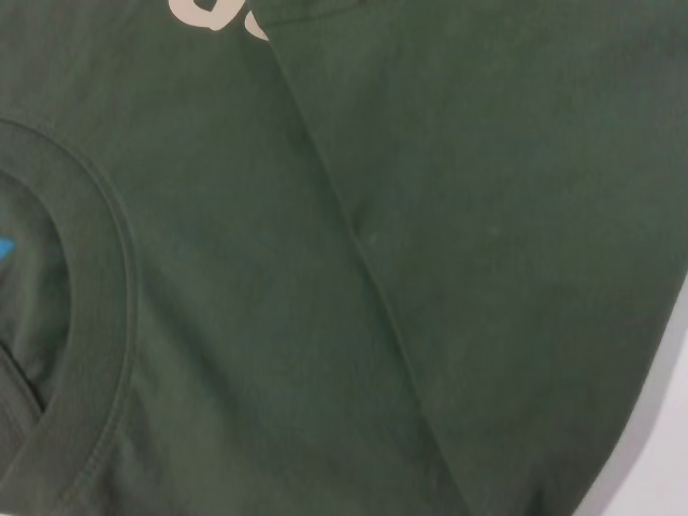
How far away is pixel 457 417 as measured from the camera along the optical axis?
20.9 centimetres

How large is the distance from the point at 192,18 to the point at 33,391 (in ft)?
0.507

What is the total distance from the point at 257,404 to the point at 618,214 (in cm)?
13.7

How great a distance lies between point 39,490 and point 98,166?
0.386 feet

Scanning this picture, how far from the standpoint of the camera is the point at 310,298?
0.226 meters

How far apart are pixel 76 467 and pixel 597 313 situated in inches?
7.08

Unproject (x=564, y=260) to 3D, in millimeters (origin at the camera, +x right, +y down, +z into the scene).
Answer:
(72, 0, 219)

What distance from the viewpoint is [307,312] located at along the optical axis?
8.87 inches

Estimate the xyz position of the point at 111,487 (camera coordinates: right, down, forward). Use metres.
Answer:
(-0.079, 0.075, 0.218)

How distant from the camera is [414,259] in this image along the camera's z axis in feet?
0.738

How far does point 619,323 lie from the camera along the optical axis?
211 mm

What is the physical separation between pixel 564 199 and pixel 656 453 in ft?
0.282

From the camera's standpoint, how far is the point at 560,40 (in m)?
0.241

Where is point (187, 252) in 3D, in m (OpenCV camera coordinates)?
(-0.059, -0.003, 0.237)

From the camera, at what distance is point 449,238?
225 millimetres

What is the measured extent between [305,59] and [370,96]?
0.098ft

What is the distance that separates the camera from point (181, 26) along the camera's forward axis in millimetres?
263

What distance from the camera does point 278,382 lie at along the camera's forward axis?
0.721 feet
